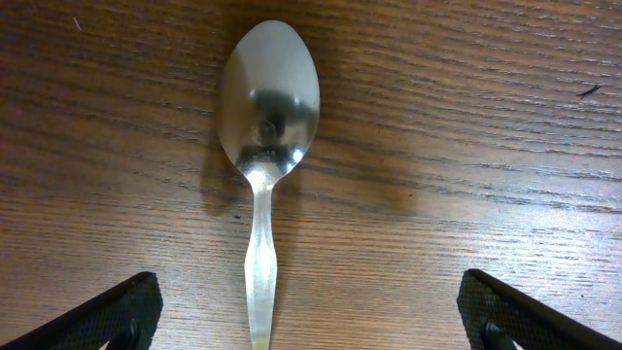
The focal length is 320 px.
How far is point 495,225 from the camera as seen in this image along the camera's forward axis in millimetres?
109

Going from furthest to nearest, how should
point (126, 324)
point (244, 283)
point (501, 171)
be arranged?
point (244, 283) → point (501, 171) → point (126, 324)

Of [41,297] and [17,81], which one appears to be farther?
[41,297]

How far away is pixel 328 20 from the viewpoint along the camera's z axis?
0.084 m

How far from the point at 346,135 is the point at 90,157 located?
0.275 feet

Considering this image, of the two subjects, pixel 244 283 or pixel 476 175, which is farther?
pixel 244 283

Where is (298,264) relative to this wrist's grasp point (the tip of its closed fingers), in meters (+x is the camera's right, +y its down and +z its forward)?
(-0.004, 0.000, 0.024)

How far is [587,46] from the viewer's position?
0.277 ft

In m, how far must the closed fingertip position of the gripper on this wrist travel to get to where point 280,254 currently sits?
0.025

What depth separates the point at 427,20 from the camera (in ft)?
0.273

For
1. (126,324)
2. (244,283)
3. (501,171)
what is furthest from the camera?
(244,283)

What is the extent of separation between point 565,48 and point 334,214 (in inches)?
3.21

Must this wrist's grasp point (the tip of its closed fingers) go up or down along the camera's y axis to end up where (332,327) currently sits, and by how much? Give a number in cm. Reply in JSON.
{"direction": "down", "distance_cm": 3.0}

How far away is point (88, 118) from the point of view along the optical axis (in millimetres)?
97

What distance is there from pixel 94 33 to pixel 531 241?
0.507ft

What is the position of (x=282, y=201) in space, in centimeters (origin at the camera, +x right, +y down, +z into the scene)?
(-1.0, 0.9, 10.8)

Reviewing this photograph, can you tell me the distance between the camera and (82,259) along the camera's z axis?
12.2cm

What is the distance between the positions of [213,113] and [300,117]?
0.096ft

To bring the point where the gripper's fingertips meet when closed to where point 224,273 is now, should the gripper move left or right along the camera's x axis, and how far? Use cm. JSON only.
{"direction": "left", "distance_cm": 3.3}

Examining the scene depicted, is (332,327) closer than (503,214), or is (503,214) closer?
(503,214)

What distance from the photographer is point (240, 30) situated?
0.086m

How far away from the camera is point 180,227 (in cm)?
11.4

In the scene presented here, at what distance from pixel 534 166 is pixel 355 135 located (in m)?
0.058

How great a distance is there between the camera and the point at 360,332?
0.134 metres

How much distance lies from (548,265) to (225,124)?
0.410ft

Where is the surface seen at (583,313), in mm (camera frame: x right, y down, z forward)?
(110, 56, 126)

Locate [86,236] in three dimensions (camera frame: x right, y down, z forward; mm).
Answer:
(-85, 23, 117)
